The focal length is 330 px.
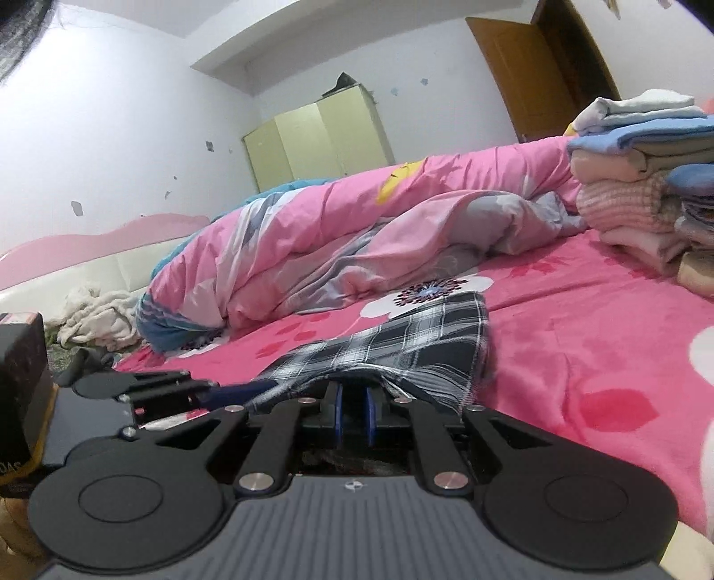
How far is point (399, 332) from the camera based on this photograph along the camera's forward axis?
0.954 ft

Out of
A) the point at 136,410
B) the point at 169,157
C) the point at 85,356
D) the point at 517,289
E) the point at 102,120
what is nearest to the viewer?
the point at 136,410

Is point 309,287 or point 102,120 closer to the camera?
point 309,287

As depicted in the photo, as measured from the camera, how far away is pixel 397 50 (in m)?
2.15

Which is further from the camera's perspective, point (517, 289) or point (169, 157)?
point (169, 157)

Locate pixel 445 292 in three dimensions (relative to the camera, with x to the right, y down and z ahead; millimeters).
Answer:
(153, -16, 539)

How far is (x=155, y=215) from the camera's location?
1492 millimetres

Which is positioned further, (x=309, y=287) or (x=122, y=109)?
(x=122, y=109)

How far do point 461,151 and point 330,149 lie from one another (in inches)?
40.00

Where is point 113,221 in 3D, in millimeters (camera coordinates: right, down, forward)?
(-1144, -385, 1244)

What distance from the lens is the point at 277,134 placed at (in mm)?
2229

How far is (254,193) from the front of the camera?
2404 mm

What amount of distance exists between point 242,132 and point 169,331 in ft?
7.43

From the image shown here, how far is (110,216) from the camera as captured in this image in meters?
1.23

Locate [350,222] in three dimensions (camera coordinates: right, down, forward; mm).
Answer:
(-7, -168, 688)

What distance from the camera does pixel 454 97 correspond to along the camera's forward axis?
216.6 cm

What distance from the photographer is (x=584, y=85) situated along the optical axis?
1.67m

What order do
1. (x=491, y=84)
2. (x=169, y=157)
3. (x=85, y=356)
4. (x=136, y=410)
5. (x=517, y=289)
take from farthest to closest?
(x=491, y=84) → (x=169, y=157) → (x=85, y=356) → (x=517, y=289) → (x=136, y=410)

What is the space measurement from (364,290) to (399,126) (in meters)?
2.22

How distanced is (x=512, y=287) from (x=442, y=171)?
0.34 m

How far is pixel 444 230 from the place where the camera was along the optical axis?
585 mm

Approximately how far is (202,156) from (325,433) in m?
2.34

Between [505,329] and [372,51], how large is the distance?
286.3 cm
